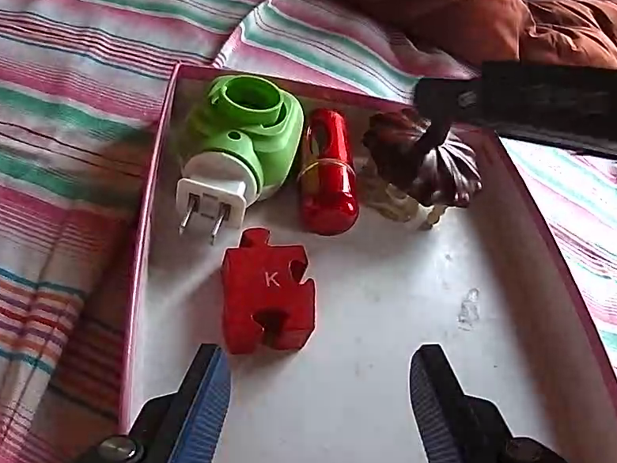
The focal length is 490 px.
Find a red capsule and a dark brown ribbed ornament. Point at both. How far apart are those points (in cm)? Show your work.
Red capsule: at (327, 180), depth: about 20.6 cm
Dark brown ribbed ornament: at (429, 164), depth: about 21.9 cm
Offset in the image plane: about 4.8 cm
Depth offset = 21.9 - 20.6 = 1.3 cm
Straight-line distance = sqrt(offset in the image plane^2 + depth offset^2) = sqrt(4.8^2 + 1.3^2) = 5.0 cm
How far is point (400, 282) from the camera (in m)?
0.212
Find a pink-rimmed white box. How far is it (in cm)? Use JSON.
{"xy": [396, 305], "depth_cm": 20.2}
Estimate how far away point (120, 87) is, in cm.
24.6
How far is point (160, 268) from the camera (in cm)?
17.8
